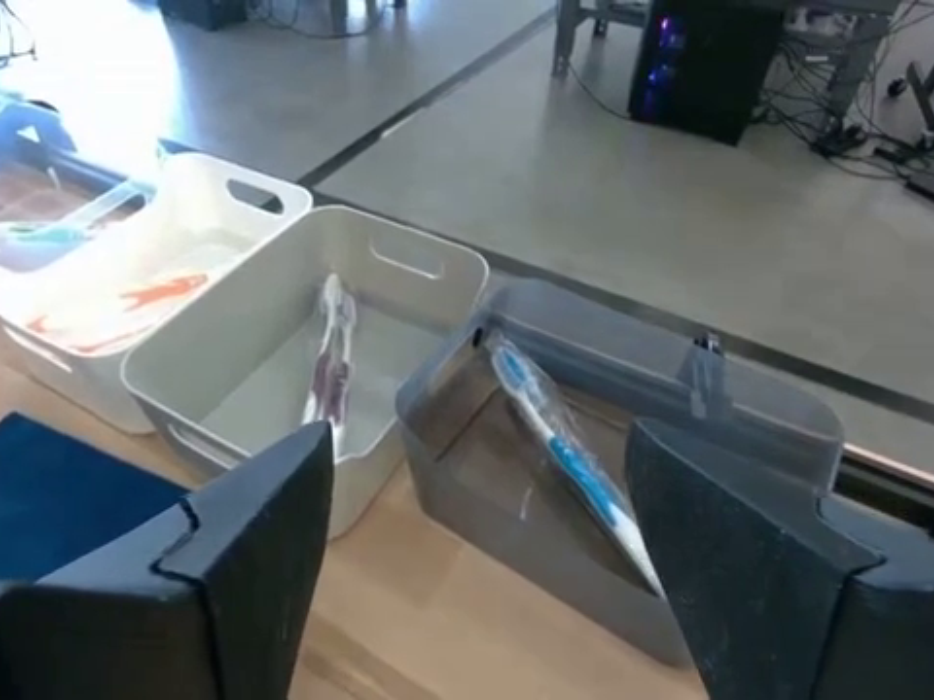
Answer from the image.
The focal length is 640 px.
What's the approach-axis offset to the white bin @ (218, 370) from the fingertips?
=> 10.8 in
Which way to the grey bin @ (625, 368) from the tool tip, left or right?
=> right
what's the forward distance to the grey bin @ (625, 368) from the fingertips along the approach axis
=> 10.2 in
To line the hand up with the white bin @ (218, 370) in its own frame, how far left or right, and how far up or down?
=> 5.8 in left; 4.0 in down
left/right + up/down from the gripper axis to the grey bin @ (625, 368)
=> 4.1 in right; 3.7 in down
